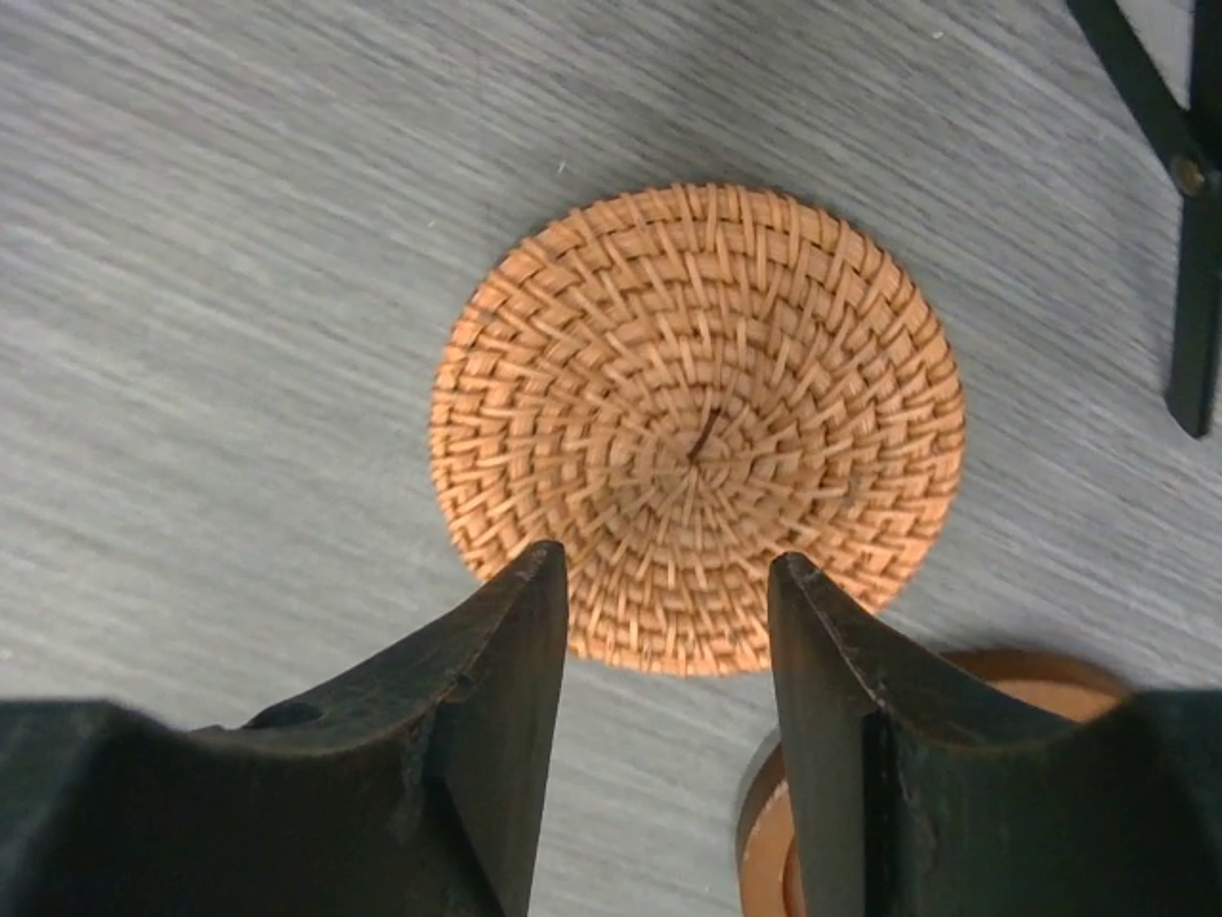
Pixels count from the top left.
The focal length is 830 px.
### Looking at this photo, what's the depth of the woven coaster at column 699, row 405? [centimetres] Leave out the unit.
14.9

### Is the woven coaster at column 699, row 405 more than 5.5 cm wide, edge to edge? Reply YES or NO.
YES

